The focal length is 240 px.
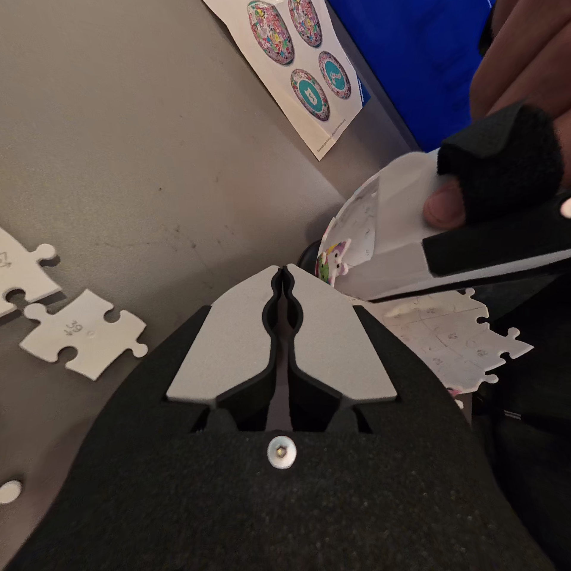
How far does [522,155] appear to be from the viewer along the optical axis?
63 millimetres

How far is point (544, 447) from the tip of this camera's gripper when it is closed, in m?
0.388

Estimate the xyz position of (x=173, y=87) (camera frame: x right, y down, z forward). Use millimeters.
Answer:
(-63, -111, 134)

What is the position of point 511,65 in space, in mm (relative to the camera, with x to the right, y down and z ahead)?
(76, -73, 80)

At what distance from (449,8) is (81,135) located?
1.071ft

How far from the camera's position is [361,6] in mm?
243

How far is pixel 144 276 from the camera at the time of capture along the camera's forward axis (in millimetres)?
111

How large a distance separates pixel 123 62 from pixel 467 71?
321mm

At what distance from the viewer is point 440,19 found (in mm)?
228

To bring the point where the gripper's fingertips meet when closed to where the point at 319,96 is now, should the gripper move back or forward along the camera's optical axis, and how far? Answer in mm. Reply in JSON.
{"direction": "forward", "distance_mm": 73}

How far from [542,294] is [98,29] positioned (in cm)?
49.5

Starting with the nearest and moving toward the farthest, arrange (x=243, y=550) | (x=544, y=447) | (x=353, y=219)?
(x=243, y=550) → (x=353, y=219) → (x=544, y=447)

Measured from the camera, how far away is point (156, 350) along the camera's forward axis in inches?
3.00

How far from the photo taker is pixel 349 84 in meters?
0.251

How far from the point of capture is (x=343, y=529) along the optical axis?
4.0cm

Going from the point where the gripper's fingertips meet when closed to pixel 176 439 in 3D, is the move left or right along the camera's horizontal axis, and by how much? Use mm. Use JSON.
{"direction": "left", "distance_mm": 24}

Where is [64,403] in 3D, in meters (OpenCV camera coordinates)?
(-0.082, 0.044, 0.089)

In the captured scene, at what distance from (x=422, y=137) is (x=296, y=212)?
272 mm

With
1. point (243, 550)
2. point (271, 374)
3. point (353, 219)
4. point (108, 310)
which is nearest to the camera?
point (243, 550)

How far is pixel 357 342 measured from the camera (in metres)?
0.079

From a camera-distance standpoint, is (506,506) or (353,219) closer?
(506,506)

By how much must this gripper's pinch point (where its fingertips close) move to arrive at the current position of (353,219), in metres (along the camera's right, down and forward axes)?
(0.037, -0.025, -0.016)

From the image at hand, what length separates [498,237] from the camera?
0.072m

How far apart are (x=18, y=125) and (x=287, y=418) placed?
0.184m

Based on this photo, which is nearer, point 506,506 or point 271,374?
point 506,506

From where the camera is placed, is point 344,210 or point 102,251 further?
point 344,210
